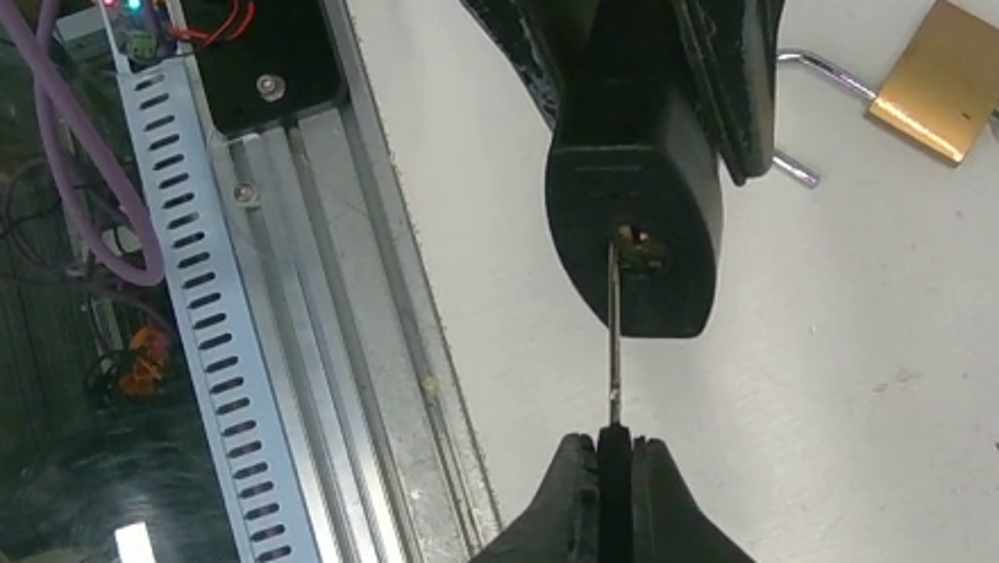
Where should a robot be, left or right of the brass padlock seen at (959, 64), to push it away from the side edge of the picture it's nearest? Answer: right
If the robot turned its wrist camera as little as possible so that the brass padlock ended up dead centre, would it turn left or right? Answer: right
